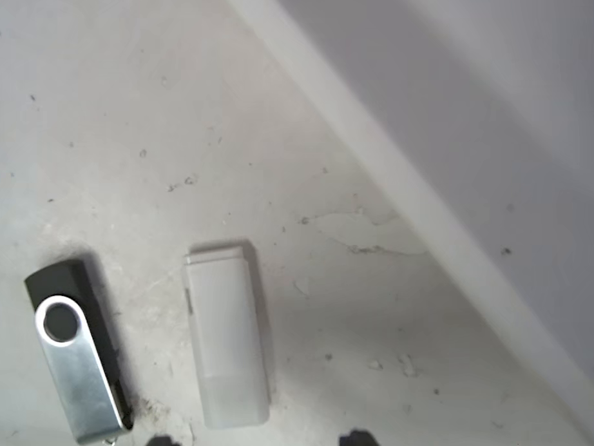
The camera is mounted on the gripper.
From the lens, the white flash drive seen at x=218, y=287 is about 13 cm away.
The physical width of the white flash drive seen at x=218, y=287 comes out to 2 cm.
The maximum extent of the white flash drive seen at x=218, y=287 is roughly 5 cm.
